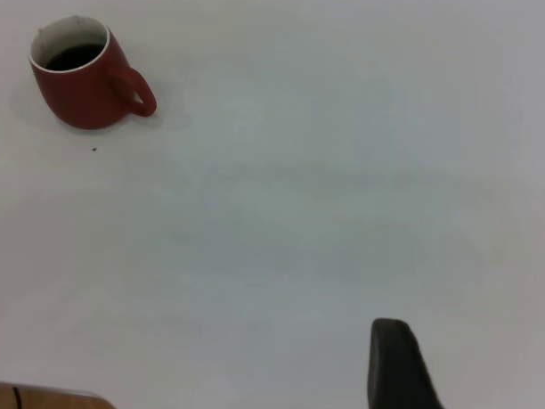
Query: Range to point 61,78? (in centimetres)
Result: 45.7
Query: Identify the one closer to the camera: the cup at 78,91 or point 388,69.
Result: cup at 78,91
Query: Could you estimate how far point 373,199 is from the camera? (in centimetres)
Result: 48.7
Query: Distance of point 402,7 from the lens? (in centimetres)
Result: 60.8
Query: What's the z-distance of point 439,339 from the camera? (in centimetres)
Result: 42.5
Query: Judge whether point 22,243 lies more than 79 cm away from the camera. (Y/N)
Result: N
